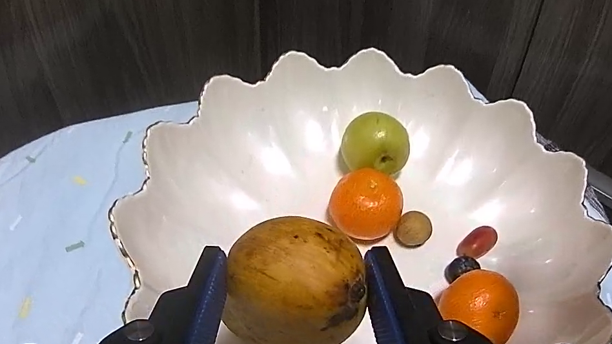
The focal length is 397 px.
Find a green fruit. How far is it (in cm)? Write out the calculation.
Location: (374, 142)
Edges: (342, 139), (409, 147)
Size in pixels = √((409 - 342)² + (147 - 139)²) = 67 px
Actual size ≈ 4.7 cm
Distance from the camera = focal length · actual size / size in pixels = 397 · 4.7 / 67 = 27.8 cm
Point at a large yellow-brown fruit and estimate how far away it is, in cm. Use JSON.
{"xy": [297, 288], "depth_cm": 9.3}
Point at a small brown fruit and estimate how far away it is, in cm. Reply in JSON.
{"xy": [413, 230], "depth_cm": 23.4}
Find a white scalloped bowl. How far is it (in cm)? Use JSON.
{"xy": [235, 136], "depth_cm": 27.0}
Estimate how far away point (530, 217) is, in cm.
23.3
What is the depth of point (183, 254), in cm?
21.3
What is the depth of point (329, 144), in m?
0.294
